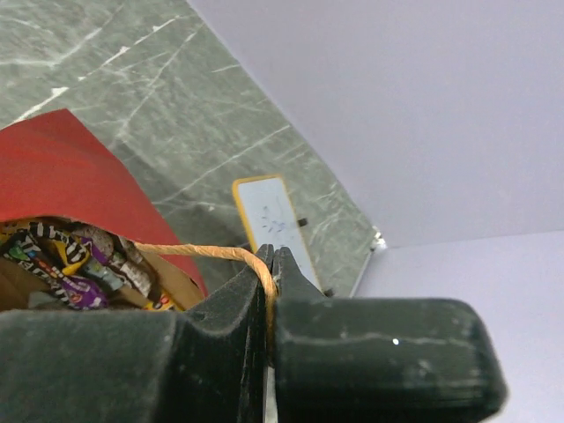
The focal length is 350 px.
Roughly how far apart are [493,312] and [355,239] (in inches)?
11.97

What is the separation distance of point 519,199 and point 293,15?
0.470m

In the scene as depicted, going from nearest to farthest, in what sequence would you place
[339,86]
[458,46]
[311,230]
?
[458,46] → [339,86] → [311,230]

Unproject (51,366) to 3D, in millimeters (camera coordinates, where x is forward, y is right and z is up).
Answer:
(38, -27, -18)

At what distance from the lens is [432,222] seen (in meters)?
0.708

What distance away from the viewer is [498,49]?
1.416ft

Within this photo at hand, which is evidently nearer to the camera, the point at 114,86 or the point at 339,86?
the point at 114,86

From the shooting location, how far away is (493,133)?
1.677 feet

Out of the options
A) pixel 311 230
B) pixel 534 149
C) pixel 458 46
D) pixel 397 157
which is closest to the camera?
pixel 458 46

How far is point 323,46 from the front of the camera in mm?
550

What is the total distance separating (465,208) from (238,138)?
0.436m

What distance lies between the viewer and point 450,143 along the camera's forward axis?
561 mm

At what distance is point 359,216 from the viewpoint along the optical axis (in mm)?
789

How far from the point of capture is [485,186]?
58.3cm

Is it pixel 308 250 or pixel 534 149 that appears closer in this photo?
pixel 534 149

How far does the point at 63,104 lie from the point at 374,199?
0.583 meters

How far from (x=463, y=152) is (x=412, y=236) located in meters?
0.263

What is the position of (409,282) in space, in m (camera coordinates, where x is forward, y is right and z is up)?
(0.708, 0.247, -0.150)

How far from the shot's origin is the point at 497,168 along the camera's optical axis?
547mm

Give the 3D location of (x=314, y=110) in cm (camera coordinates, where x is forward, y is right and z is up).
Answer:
(66.0, 4.9, 18.7)

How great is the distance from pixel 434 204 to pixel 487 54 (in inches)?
11.92

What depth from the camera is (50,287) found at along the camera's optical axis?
39.8 centimetres

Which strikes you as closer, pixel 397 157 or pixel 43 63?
pixel 43 63
